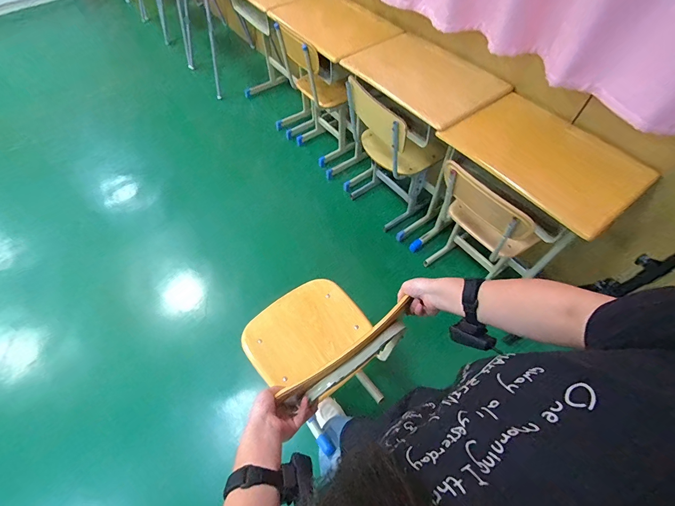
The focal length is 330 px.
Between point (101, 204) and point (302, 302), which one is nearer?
point (302, 302)

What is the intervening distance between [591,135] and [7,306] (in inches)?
114.23

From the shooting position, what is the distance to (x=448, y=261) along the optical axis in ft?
5.67

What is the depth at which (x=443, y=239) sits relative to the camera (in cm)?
175.6

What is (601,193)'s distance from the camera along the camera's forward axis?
985mm

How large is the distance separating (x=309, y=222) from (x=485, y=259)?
42.33 inches

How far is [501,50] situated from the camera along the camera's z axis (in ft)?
4.26

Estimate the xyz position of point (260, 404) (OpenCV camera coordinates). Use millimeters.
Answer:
(-127, 249, 542)

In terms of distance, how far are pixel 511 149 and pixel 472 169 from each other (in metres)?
0.15

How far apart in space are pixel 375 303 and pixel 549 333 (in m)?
1.55

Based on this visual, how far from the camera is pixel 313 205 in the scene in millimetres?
2150

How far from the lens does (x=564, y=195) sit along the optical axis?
40.29 inches

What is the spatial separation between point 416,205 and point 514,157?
28.04 inches

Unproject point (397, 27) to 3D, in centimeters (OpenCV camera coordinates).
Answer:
(28.7, -108.1, 157.5)

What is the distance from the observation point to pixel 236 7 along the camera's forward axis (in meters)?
2.11

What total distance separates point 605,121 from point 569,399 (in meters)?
1.21

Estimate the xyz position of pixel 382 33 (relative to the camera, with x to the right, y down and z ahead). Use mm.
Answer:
(219, -1079, 1615)

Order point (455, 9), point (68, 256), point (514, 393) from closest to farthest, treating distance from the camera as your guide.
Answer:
point (514, 393) → point (455, 9) → point (68, 256)

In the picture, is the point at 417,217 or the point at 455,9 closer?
the point at 455,9

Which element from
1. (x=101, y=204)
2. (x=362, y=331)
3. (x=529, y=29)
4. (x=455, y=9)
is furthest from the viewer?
(x=101, y=204)

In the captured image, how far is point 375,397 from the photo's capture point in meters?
1.27

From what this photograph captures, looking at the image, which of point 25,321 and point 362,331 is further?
point 25,321

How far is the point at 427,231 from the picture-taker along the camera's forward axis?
5.860 ft
